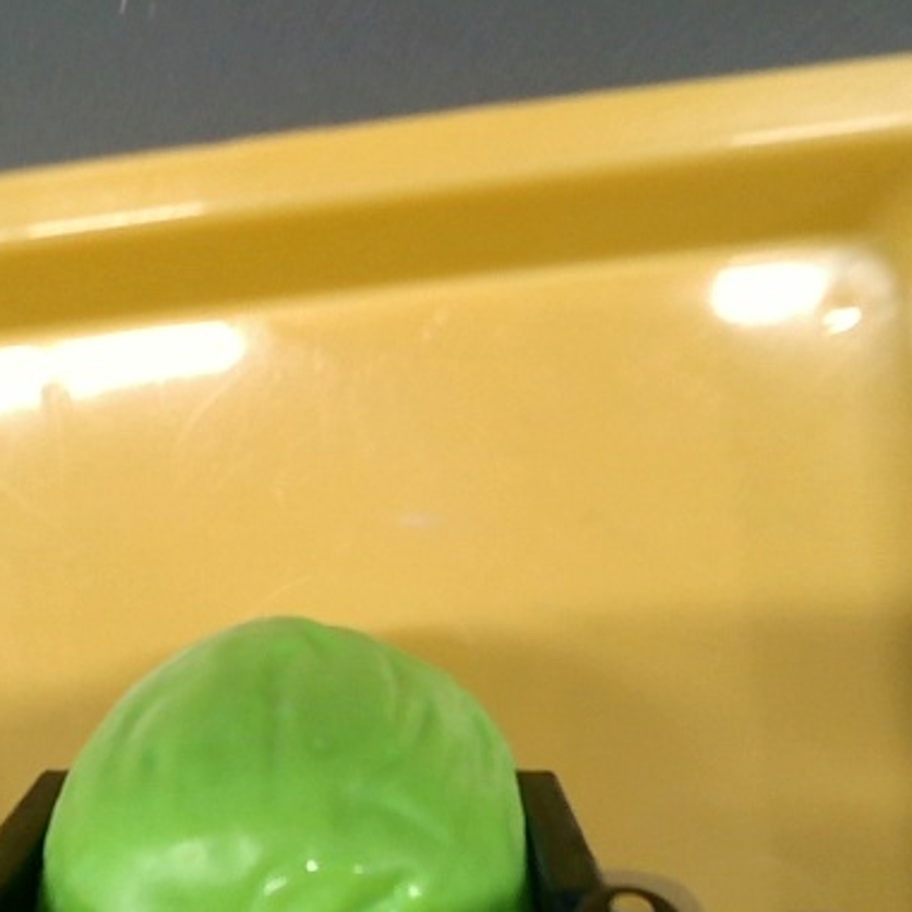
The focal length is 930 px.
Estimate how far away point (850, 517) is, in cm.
19.2
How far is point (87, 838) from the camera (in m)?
0.12
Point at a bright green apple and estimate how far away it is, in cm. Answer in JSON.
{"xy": [284, 836], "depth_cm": 11.0}
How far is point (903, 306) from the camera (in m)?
0.19
